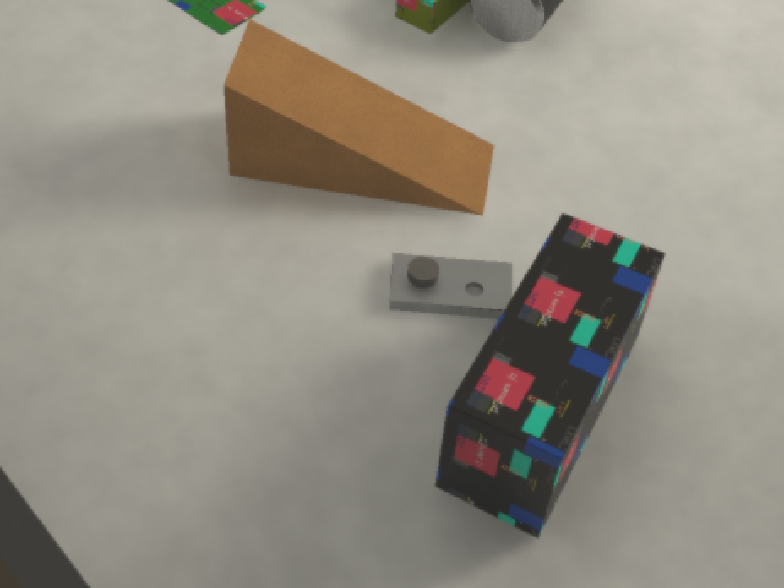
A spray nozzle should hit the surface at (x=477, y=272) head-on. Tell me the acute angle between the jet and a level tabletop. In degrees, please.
90°

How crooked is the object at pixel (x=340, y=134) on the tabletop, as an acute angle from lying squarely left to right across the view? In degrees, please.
10°

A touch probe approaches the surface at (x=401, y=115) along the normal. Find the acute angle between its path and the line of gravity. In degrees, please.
26°

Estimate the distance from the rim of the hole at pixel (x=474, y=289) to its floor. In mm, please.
4 millimeters

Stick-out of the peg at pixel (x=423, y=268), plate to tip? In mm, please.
8 millimeters

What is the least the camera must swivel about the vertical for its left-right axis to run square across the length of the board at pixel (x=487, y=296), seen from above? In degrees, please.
90°

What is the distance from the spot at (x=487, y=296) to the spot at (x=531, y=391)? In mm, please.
152 millimeters

